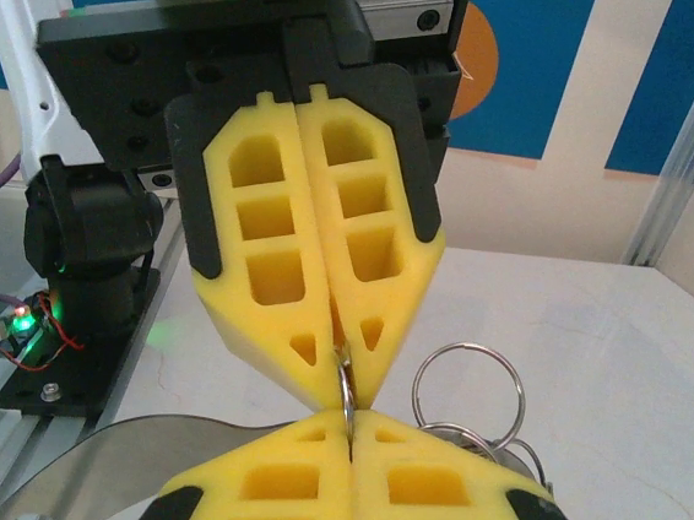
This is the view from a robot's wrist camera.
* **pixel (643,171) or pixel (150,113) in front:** pixel (150,113)
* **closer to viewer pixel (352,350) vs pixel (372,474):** pixel (372,474)
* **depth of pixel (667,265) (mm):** 770
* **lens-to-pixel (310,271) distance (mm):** 92
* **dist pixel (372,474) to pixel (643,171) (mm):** 838
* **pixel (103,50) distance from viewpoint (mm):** 102
